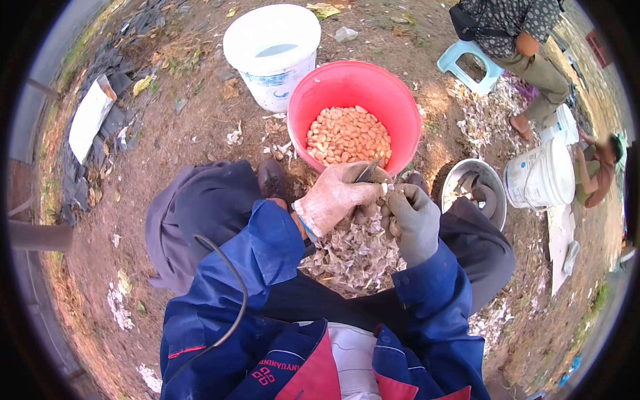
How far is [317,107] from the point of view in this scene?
23.89 inches

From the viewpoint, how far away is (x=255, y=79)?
1.644 feet

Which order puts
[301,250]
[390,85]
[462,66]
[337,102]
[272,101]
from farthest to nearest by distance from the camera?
[462,66], [337,102], [272,101], [390,85], [301,250]

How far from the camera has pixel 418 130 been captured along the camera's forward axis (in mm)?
427

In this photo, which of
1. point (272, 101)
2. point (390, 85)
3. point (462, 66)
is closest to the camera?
point (390, 85)

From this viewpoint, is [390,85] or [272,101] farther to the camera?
[272,101]

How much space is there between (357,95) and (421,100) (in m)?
0.401

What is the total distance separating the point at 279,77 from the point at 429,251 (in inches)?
21.59

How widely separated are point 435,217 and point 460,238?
16.2cm

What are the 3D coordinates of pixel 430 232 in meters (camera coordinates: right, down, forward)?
(0.162, 0.049, 0.274)

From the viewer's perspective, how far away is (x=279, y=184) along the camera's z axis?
709 mm

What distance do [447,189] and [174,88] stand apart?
1.408 meters

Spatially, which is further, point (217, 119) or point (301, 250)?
point (217, 119)

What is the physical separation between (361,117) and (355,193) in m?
0.428

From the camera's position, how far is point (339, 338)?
0.288 m

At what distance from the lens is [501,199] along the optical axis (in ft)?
2.075

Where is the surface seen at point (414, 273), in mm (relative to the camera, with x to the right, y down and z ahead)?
(148, 118, 290)

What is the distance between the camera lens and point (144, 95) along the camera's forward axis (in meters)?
0.742

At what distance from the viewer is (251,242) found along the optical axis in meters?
0.282

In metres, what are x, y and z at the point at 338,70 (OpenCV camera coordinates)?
(0.047, -0.330, 0.459)

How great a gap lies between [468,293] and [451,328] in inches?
2.78

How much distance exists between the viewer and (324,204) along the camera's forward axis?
0.934 ft
